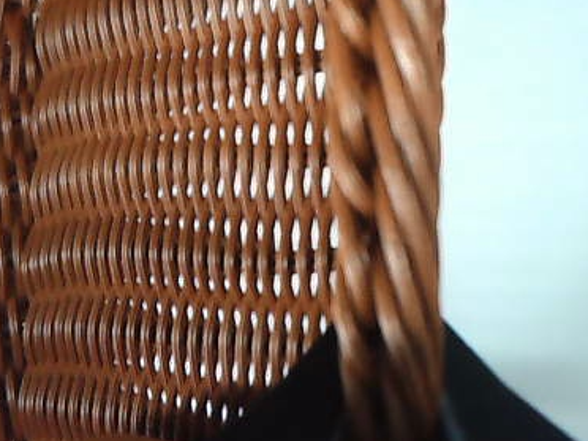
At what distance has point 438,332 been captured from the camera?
3.68 inches

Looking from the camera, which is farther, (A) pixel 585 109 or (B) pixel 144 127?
(A) pixel 585 109

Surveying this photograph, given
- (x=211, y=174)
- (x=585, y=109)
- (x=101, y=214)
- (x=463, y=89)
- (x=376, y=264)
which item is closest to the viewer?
(x=376, y=264)

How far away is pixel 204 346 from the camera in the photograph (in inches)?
7.68

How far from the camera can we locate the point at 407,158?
90 millimetres

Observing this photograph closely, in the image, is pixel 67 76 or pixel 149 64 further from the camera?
pixel 67 76

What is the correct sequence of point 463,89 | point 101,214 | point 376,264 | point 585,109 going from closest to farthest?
point 376,264 < point 101,214 < point 585,109 < point 463,89

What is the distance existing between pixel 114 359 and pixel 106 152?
0.061 meters

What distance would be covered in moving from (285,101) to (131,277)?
0.072 metres

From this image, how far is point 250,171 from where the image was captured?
18.7 cm

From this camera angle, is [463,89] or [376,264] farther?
[463,89]

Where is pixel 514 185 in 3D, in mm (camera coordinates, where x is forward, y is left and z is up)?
(291, -92, 14)

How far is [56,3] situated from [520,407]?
8.10 inches

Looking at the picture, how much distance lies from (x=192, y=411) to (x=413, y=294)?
4.74 inches

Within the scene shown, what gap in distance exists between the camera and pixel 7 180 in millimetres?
247

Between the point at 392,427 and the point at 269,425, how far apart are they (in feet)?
0.052

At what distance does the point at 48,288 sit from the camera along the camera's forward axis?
0.784 feet

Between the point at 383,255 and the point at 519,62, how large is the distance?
9.49 inches

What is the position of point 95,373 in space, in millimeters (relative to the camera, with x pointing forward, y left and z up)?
(221, 57, -45)

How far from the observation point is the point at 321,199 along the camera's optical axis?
0.566 feet

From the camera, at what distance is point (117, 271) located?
0.218 meters

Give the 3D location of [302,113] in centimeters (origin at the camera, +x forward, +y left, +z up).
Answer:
(17.8, -0.2, 2.7)

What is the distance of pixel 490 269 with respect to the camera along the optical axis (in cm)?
28.9
